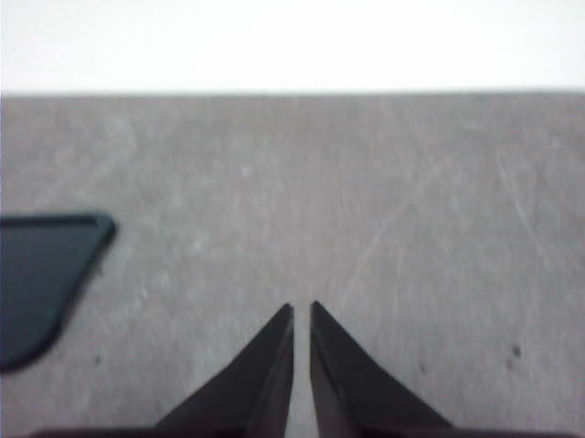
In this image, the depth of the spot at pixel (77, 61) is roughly 65cm.
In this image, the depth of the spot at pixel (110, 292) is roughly 30cm.
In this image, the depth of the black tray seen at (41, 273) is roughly 31cm.
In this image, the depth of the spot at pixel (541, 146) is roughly 51cm.
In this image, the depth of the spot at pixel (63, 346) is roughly 26cm.
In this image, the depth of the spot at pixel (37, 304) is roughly 28cm.
